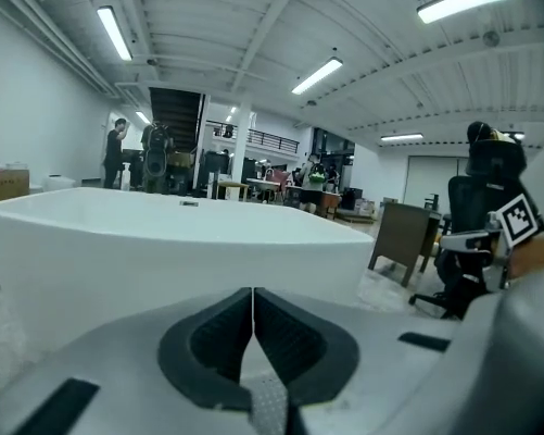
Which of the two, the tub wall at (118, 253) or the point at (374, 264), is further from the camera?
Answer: The point at (374, 264).
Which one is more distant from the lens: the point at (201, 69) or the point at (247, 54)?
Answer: The point at (201, 69).
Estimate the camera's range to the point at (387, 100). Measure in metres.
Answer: Roughly 2.61 m.
